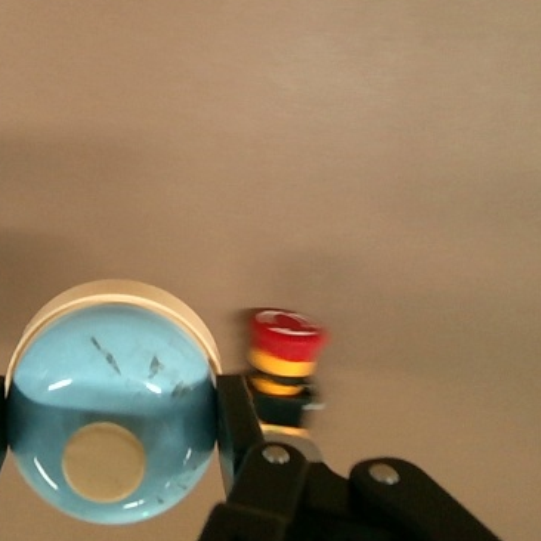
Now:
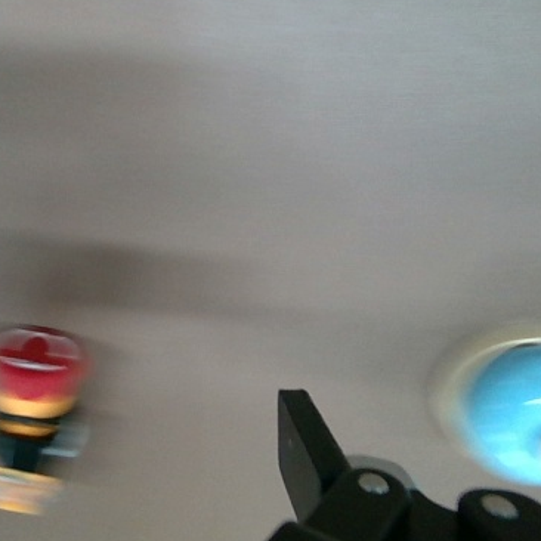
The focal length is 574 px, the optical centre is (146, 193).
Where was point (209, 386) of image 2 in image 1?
[411, 348]
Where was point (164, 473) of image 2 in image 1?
[375, 428]
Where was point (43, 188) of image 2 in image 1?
[281, 194]
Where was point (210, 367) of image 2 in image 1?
[412, 332]
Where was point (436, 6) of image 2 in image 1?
out of view
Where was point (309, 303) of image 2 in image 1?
[488, 273]
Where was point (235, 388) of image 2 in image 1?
[432, 348]
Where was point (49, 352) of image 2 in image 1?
[299, 324]
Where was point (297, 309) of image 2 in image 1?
[479, 278]
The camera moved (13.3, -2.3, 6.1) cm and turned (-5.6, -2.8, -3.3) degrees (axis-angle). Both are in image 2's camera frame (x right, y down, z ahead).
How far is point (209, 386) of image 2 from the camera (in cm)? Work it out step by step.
In image 1: (411, 348)
Lens distortion: small
With the camera's turn undone = (411, 348) rotated by (5.6, 2.8, 3.3) degrees = (431, 308)
Shift in x = 431 - 209 = 222 px
Pixels from centre = 431 - 146 = 285 px
Depth = (focal length · move right - pixels from centre · move ahead) / shift = (574 · 13.3 - 285 · 6.1) / 222 = (7634.2 - 1738.5) / 222 = 5895.7 / 222 = 26.6 cm
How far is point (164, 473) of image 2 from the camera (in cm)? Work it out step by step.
In image 1: (375, 428)
Lens distortion: small
With the camera's turn undone = (375, 428) rotated by (5.6, 2.8, 3.3) degrees = (387, 382)
Shift in x = 387 - 164 = 223 px
Pixels from centre = 387 - 146 = 241 px
Depth = (focal length · move right - pixels from centre · move ahead) / shift = (574 · 13.3 - 241 · 6.1) / 223 = (7634.2 - 1470.1) / 223 = 6164.1 / 223 = 27.6 cm
